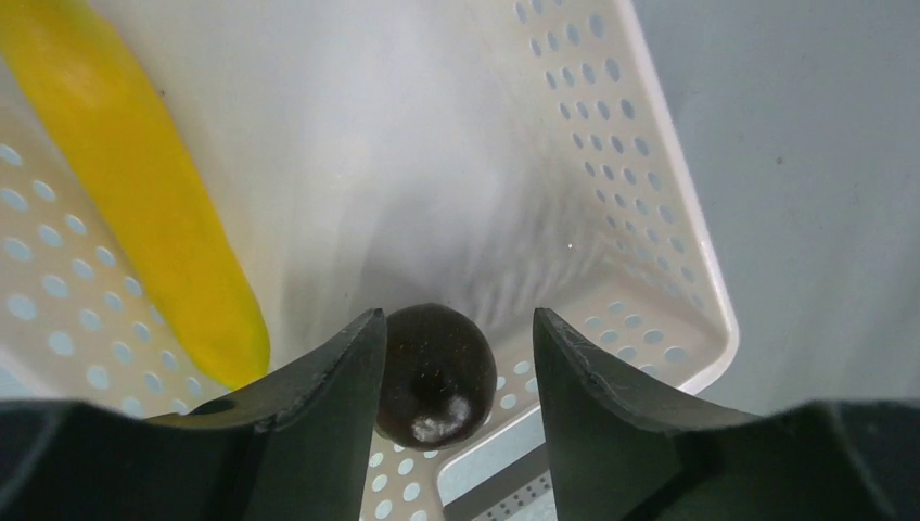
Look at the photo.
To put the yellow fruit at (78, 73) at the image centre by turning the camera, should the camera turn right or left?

Left

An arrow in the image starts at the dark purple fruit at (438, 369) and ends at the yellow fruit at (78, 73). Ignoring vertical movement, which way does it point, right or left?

Left

